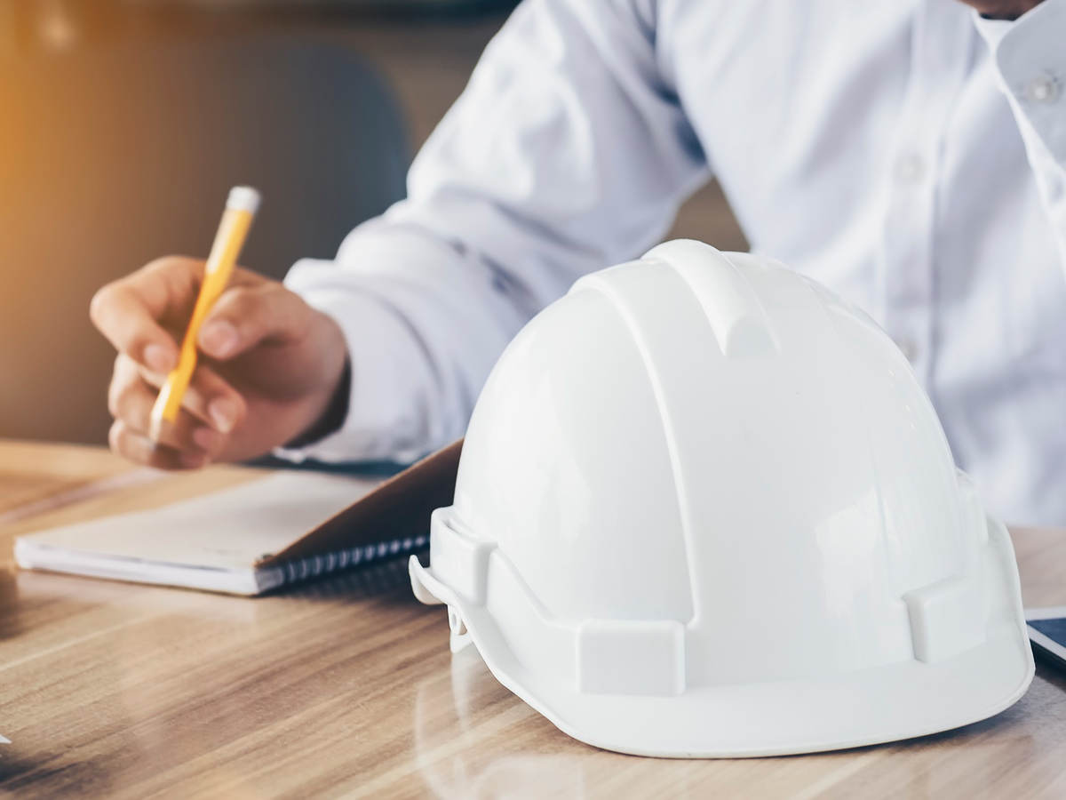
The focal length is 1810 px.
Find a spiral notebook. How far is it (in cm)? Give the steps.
Location: (255, 532)
Edge pixels: (18, 564), (449, 500)
Span in the image = sqrt((449 - 18)^2 + (564 - 500)^2) = 436 px
True span ≈ 22.3 cm
Depth = focal length * true span / span in the image = 1810 * 22.3 / 436 = 92.6 cm
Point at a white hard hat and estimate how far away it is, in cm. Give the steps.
Location: (721, 523)
Edge pixels: (474, 412), (1029, 660)
Span in the image = sqrt((1029 - 474)^2 + (660 - 412)^2) = 608 px
True span ≈ 24.0 cm
Depth = focal length * true span / span in the image = 1810 * 24.0 / 608 = 71.4 cm
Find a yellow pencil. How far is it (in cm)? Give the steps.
Location: (204, 300)
Edge pixels: (155, 439), (250, 188)
Span in the image = sqrt((250 - 155)^2 + (439 - 188)^2) = 268 px
True span ≈ 15.1 cm
Depth = focal length * true span / span in the image = 1810 * 15.1 / 268 = 102.0 cm
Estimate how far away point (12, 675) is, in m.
0.799
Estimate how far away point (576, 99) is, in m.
1.395
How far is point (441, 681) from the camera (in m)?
0.777
